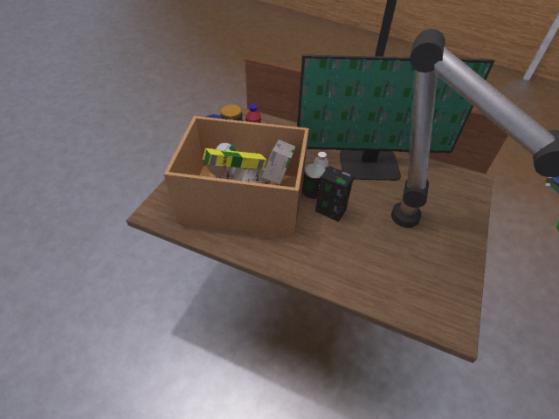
Q1. What's the camera's distance to the point at x=134, y=147? (in centimeters) Say it as you would aloud.
A1. two hundred sixty-five centimetres

Q2. Estimate how far from the lens the can at pixel x=312, y=180 is. (in centimeters) Say it as you would aloud.
A2. one hundred twenty-nine centimetres

Q3. Depth to the point at x=441, y=414, please. (in centimeters) Say it as you would aloud.
A3. one hundred fifty-seven centimetres

Q4. The monitor at pixel x=374, y=110 from the can at pixel x=312, y=180, distance? (in centimeters) Say it as you would aloud.
A4. thirty-two centimetres

Q5. Tell me which of the point at x=162, y=264 and the monitor at pixel x=374, y=110 is more distant from the lens.
A5. the point at x=162, y=264

Q6. Depth-wise, the point at x=334, y=198 or the point at x=359, y=155: which comes first?
A6. the point at x=334, y=198

Q7. Camera distance of the point at x=317, y=225? (in centimeters) Say it as you would aloud.
A7. one hundred twenty-eight centimetres

